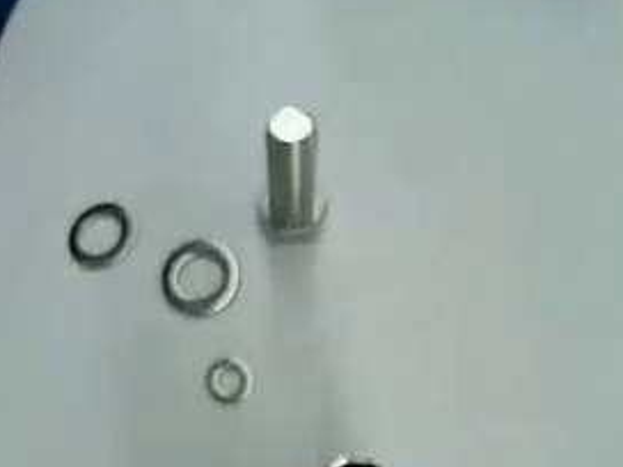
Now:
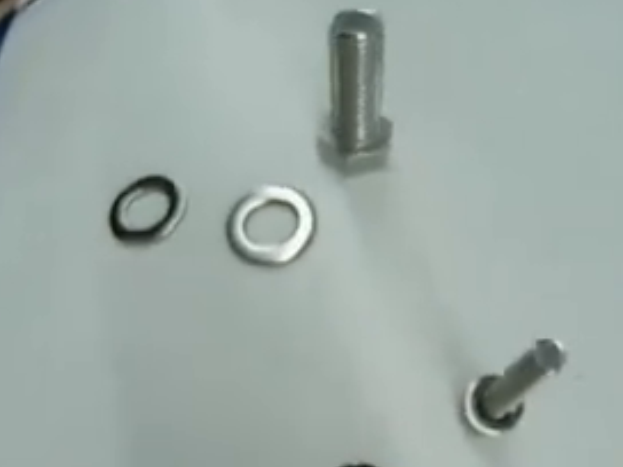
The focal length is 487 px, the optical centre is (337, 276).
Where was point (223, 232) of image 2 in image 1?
[160, 273]
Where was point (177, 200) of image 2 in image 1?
[127, 233]
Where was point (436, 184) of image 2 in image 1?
[354, 267]
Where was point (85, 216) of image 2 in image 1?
[50, 229]
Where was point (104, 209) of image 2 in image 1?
[66, 227]
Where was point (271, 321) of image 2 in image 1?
[182, 366]
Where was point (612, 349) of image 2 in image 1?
[470, 455]
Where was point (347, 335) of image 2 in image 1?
[239, 392]
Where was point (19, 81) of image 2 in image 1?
[20, 63]
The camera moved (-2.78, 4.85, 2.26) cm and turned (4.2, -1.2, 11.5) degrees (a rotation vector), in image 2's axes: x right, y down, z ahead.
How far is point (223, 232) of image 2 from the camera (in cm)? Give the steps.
Same point in image 1: (160, 273)
Lens distortion: too large to triangulate
Depth by eye ≈ 19.1 cm
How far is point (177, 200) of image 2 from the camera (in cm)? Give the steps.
Same point in image 1: (127, 233)
Lens distortion: too large to triangulate
Depth by eye ≈ 19.8 cm
